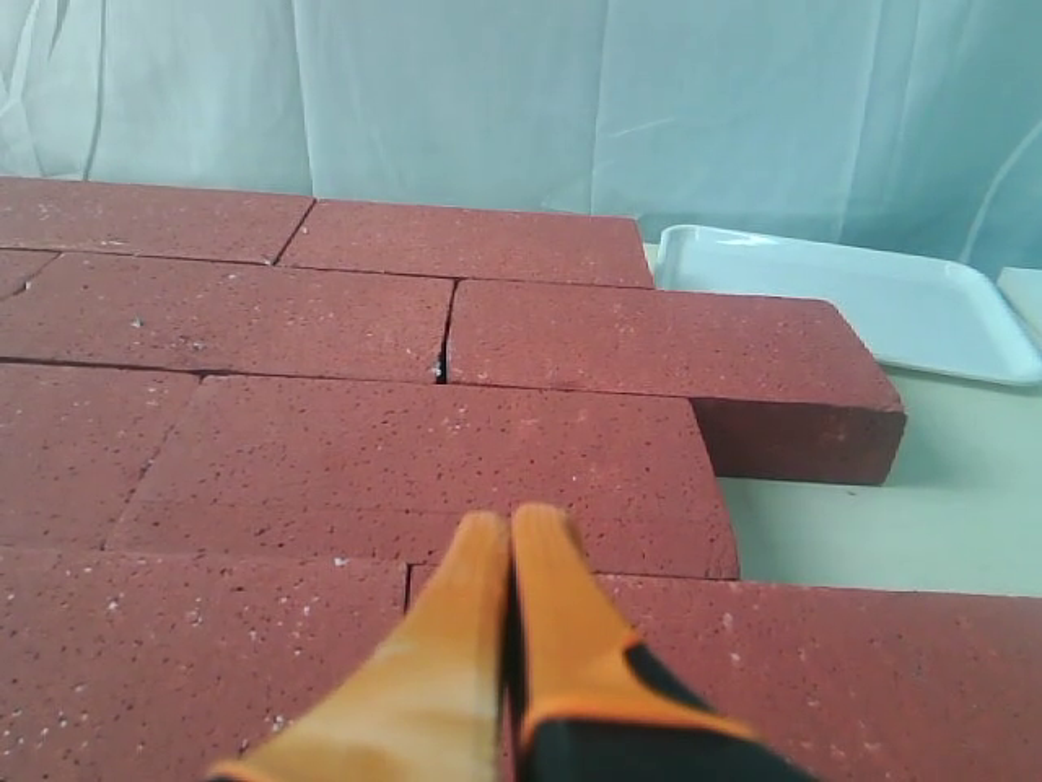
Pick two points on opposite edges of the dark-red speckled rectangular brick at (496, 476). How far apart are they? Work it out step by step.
Actual size ~ 23.4 cm
Opposite edges: (155, 461), (717, 487)
Size in the image = sqrt((717 - 155)**2 + (487 - 461)**2) = 563 px
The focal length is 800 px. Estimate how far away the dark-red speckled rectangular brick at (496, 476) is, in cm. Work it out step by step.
Depth = focal length * actual size / size in the image = 800 * 23.4 / 563 = 33.3 cm
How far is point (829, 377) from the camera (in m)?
0.426
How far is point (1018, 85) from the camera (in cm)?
65.0
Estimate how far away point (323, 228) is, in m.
0.555
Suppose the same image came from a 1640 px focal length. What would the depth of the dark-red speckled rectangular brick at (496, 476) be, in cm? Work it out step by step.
Depth = focal length * actual size / size in the image = 1640 * 23.4 / 563 = 68.2 cm
